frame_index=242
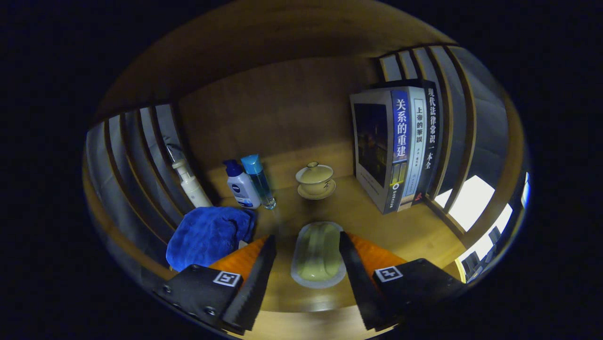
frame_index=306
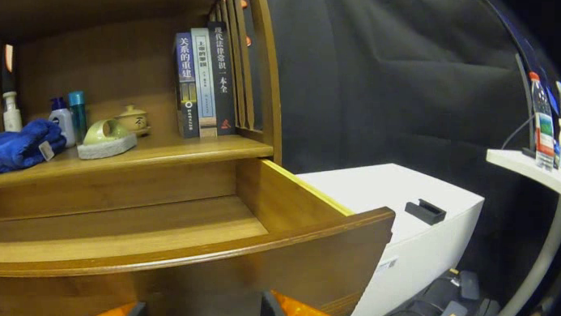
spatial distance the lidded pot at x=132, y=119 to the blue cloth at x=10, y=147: 300 mm
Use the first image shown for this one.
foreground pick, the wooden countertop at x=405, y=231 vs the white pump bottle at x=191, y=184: The wooden countertop
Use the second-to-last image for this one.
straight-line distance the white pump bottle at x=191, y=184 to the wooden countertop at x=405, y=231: 463 mm
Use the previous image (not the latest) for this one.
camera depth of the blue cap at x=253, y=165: 295 mm
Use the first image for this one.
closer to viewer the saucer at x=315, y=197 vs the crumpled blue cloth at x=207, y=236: The crumpled blue cloth
